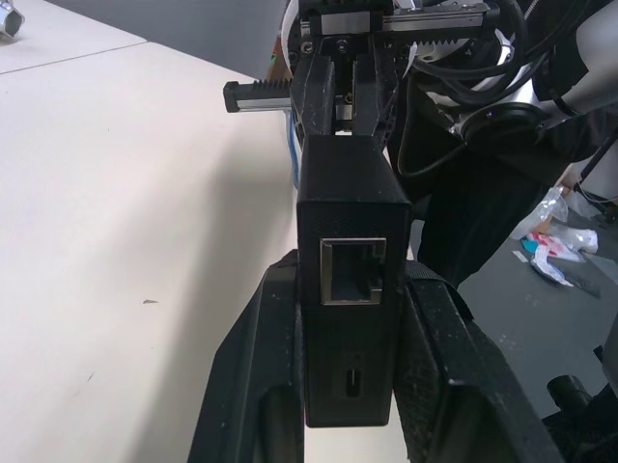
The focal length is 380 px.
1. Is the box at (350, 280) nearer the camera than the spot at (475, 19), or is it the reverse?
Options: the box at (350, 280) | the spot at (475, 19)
the box at (350, 280)
